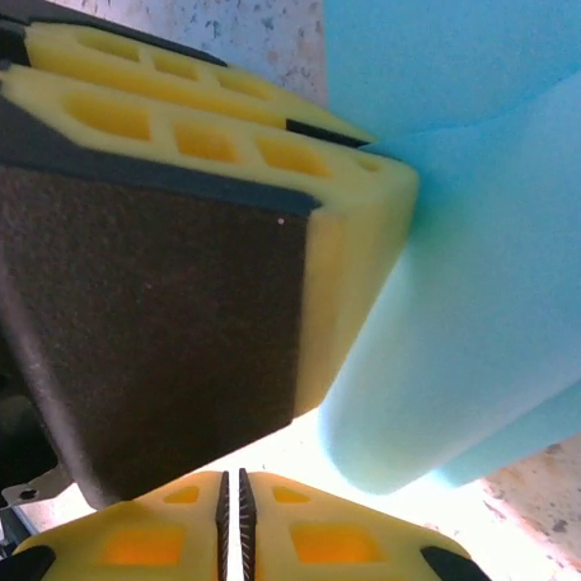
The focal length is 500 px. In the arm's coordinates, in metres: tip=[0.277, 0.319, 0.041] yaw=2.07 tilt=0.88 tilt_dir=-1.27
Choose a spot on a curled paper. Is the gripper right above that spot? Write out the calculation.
Curled paper: at (505, 293)
Going straight down, the gripper lands at: (342, 434)
Error right in the picture ≈ 0.030 m
Error up in the picture ≈ 0.040 m
Picture right, in the arm's axes = (cos(yaw), sin(yaw)) = (cos(2.07), sin(2.07)) = (-0.479, 0.878)
Picture up, in the arm's axes = (-sin(yaw), cos(yaw)) = (-0.878, -0.479)
Move = error right × picture right + error up × picture up = 0.030 × (-0.479, 0.878) + 0.040 × (-0.878, -0.479) = (-0.049, 0.007) m
New position = tip + move = (0.277, 0.319) + (-0.049, 0.007) = (0.228, 0.326) m
Distance to move = √((-0.049)² + 0.007²) = 0.049 m
Lined up (within 0.02 m)? 0.049 ≥ 0.02, so no
